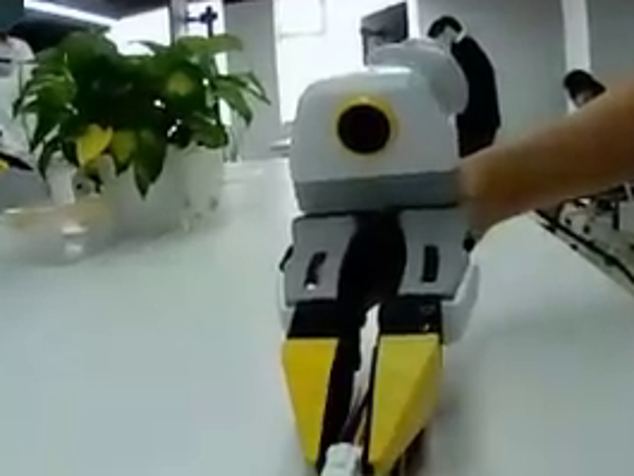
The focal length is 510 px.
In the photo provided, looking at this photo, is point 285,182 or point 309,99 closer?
point 309,99

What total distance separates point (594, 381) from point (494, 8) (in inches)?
199.84

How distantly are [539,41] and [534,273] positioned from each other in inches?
192.16

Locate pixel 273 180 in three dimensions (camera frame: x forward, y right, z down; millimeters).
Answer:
(1201, -104, -138)

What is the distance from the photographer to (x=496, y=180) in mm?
305

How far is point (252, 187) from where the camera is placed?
111.8cm

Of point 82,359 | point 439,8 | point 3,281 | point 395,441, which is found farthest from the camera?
point 439,8

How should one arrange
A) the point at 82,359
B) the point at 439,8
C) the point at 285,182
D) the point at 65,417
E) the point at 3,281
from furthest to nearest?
the point at 439,8
the point at 285,182
the point at 3,281
the point at 82,359
the point at 65,417

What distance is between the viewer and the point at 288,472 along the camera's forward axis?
0.651 ft

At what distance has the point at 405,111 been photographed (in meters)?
0.210

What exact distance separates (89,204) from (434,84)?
56.0 cm

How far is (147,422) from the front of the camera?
241 millimetres

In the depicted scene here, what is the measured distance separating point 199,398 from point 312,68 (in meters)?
4.849

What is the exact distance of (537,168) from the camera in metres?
0.309

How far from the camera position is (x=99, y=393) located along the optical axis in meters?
0.274

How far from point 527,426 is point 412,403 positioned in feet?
0.334

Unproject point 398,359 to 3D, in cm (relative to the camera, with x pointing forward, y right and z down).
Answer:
(16.1, 2.7, 4.0)

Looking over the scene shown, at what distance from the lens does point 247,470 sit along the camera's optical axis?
20.1 cm

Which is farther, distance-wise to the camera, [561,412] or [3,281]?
[3,281]

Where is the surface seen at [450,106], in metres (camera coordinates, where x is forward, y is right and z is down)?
(0.231, 0.063, -0.064)

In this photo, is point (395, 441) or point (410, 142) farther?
point (410, 142)

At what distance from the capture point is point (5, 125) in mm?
1226
